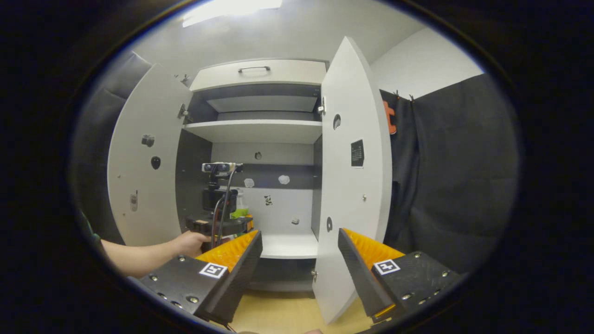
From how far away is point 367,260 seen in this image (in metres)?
0.080

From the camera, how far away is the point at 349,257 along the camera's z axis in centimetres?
10.1

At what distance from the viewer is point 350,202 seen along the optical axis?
220mm

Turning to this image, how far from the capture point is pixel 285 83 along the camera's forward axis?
0.408 metres

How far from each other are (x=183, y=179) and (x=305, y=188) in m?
0.518

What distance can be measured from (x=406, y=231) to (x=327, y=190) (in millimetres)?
989

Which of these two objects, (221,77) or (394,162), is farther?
(394,162)

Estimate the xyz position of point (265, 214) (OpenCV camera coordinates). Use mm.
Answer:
(-153, 235, 662)

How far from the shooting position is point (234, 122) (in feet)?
1.297

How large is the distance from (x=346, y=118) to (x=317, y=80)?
29.5cm

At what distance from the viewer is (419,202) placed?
758 millimetres

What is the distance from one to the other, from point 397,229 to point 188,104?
138.8 centimetres

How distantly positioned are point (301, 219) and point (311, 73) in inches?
27.49

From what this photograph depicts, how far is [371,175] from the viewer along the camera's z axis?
6.46 inches

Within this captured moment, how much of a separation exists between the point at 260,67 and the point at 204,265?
0.579 metres

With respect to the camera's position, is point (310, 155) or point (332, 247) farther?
point (310, 155)

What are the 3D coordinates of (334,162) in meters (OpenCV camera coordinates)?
(0.077, -0.019, 0.307)

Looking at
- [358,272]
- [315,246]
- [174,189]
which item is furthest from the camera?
[315,246]

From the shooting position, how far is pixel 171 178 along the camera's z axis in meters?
0.326

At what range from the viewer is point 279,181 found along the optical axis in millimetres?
673

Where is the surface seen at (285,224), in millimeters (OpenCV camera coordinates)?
(-60, 294, 668)

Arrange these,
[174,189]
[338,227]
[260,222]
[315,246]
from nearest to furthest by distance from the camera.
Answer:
[338,227] < [174,189] < [315,246] < [260,222]

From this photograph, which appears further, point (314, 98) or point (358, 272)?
point (314, 98)
